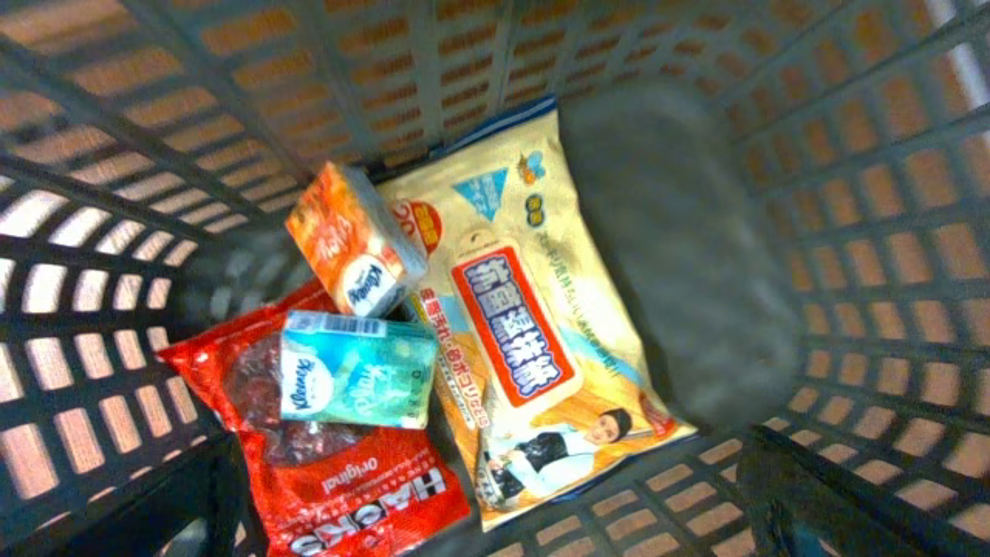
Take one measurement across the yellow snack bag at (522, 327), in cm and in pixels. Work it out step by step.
Physical span ≈ 19.8 cm
Endpoints: (447, 157), (589, 479)
Apparent span = √((589 - 447)² + (479 - 157)²) = 352 px
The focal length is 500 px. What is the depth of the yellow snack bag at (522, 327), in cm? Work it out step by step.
Distance = focal length × physical span / apparent span = 500 × 19.8 / 352 = 28.1 cm
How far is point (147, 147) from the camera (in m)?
0.183
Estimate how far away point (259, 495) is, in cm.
26.7
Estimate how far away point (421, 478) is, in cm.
28.7
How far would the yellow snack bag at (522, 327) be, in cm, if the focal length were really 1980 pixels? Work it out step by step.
Distance = focal length × physical span / apparent span = 1980 × 19.8 / 352 = 111.4 cm
